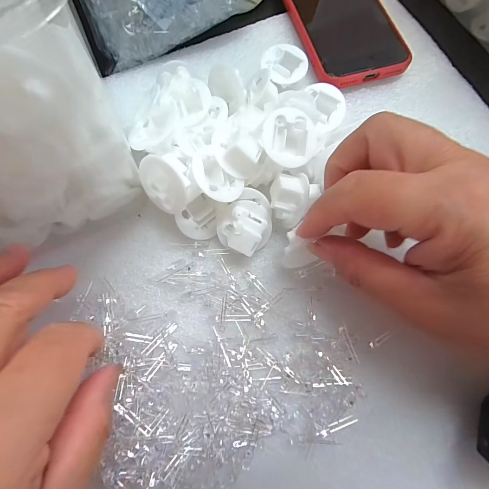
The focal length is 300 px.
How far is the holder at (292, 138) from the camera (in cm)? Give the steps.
Opposite edges: (288, 107), (288, 168)
Actual span ≈ 3.6 cm
Span in the image = 168 - 107 = 61 px
Distance from the camera = focal length · actual span / span in the image = 300 · 3.6 / 61 = 17.7 cm
